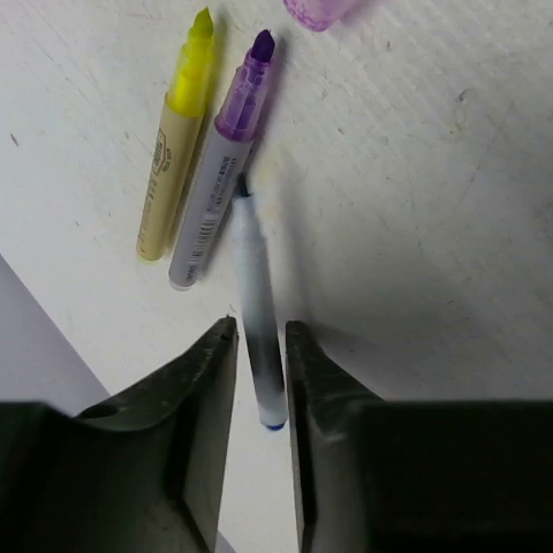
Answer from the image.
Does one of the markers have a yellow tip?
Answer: Yes, one does.
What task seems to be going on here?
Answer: The gripper seems to be picking up or placing a whitish marker on a pale surface.
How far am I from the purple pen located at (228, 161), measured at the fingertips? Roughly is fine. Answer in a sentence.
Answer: Right now, the purple pen located at (228, 161) is 6 centimeters from the gripper tips.
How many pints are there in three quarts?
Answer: 6 pints
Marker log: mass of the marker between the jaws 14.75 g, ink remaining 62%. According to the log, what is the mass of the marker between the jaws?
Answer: 14.75 g
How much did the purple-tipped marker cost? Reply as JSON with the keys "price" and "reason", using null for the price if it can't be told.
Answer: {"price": null, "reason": "The photo doesn't show what the marker cost."}
